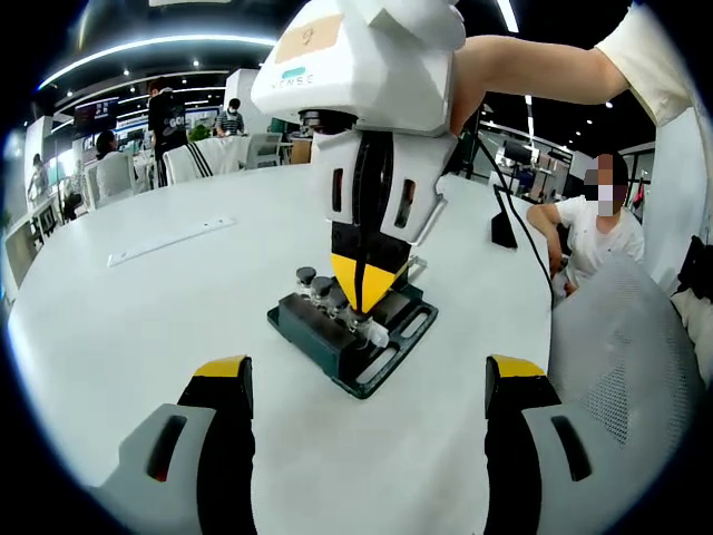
Taking depth into account, what's the distance between pixel [430, 366] and pixel [250, 242]?
a) 51.2 centimetres
b) 23.8 centimetres
c) 35.0 centimetres
Answer:
c
ok so pixel [218, 83] and pixel [265, 321], which one is further away from the camera in this shot
a) pixel [218, 83]
b) pixel [265, 321]
Answer:
a
Pixel [250, 242] is how far from the camera?
a) 38.5 centimetres
b) 18.5 centimetres
c) 8.9 centimetres
d) 80.3 centimetres
Answer:
a
Compute the norm of the vector from pixel [431, 390] to pixel [460, 233].
a) 32.3 centimetres
b) 45.5 centimetres
c) 64.0 centimetres
Answer:
b
How far does pixel [460, 233] lie from the point of view of this shot?
a) 193.2 centimetres
b) 56.1 centimetres
c) 104.1 centimetres
Answer:
b
how far away is pixel [430, 366] from the camera in this shot
a) 21.2 centimetres
b) 44.7 centimetres
Answer:
a
How far is pixel [265, 321] away from pixel [341, 178]?
a) 12.3 centimetres
b) 17.9 centimetres
c) 8.4 centimetres
d) 5.8 centimetres
Answer:
b
Depth reading at pixel [341, 178]?
a) 9.8 centimetres
b) 14.1 centimetres
Answer:
b
